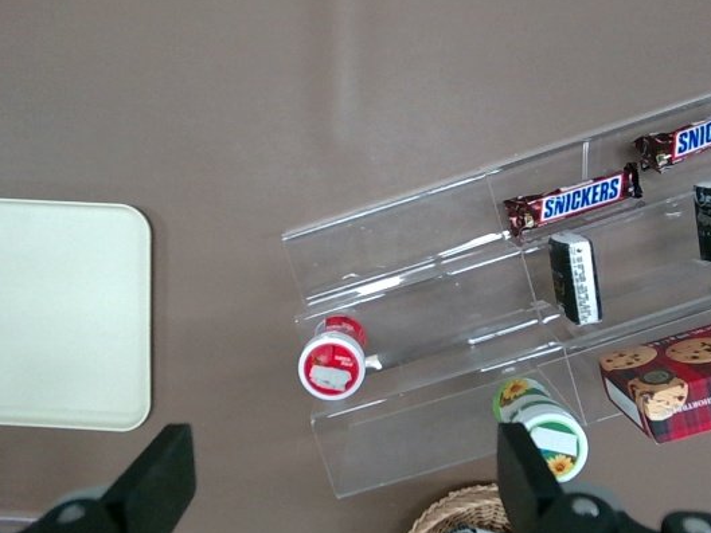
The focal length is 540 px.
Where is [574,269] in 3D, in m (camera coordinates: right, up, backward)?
(0.180, -0.002, -0.429)

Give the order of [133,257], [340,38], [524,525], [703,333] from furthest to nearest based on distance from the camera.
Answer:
[133,257]
[340,38]
[703,333]
[524,525]

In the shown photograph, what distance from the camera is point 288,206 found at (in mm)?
585

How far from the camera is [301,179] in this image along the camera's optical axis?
22.84 inches

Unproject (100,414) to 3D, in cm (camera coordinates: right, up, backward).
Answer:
(-29.1, -16.9, -63.9)

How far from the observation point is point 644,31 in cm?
53.6

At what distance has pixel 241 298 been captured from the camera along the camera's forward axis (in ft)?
1.986

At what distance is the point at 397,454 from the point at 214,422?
22.9 centimetres

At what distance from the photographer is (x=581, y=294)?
432mm

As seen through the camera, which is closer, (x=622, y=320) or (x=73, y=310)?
(x=622, y=320)

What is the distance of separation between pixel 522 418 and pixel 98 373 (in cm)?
48.9

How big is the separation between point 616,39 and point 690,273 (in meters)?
0.261

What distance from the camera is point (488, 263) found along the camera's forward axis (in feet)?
1.874

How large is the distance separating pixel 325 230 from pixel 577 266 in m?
0.266

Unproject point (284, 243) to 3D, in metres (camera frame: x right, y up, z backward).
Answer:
(-0.078, 0.025, -0.591)

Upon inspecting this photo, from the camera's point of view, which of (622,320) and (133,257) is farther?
(133,257)

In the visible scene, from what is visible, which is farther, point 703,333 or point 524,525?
point 703,333

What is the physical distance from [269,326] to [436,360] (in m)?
0.189

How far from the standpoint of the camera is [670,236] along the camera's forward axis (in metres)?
0.556

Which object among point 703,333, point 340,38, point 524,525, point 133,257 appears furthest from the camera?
point 133,257

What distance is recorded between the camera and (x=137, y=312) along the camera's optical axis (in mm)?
615

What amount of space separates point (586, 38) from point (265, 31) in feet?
1.109

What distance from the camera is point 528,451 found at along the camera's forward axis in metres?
0.123
